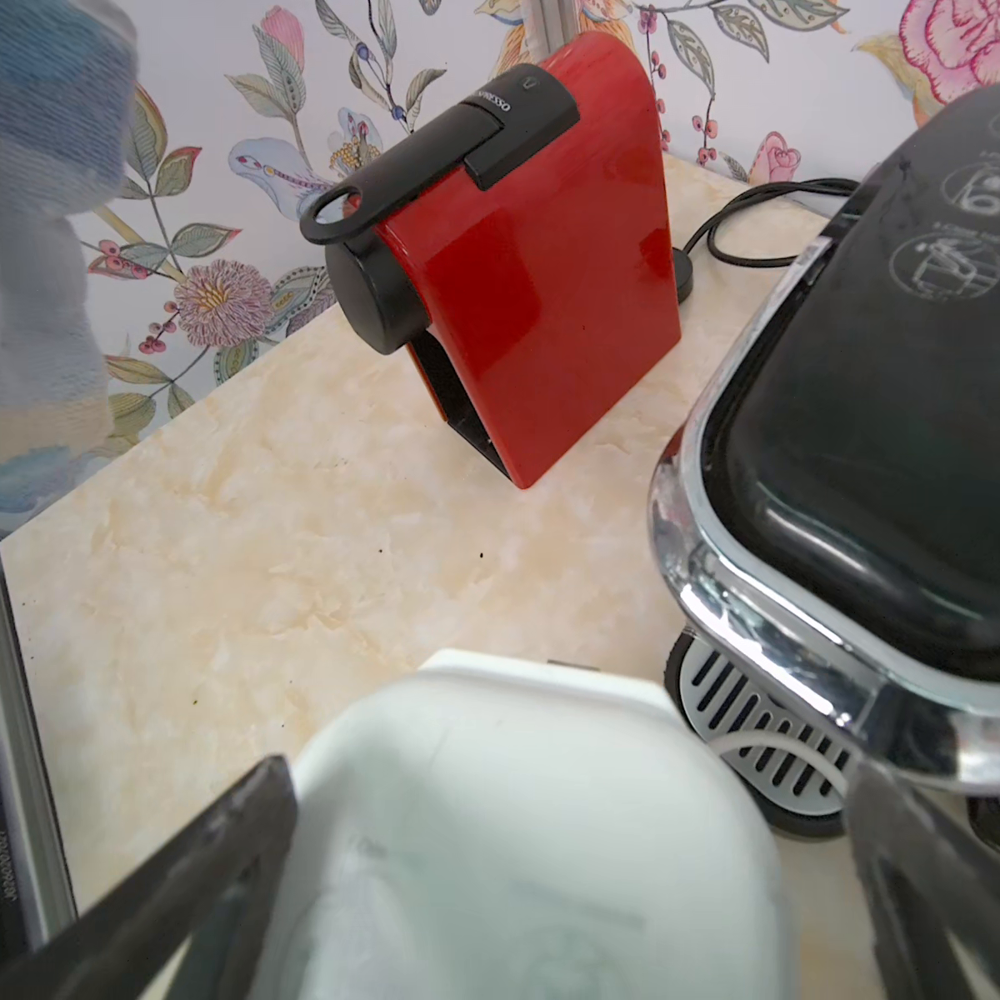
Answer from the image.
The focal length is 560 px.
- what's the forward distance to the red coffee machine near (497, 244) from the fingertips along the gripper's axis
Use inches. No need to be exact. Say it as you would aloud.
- ten inches
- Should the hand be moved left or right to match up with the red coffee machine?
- left
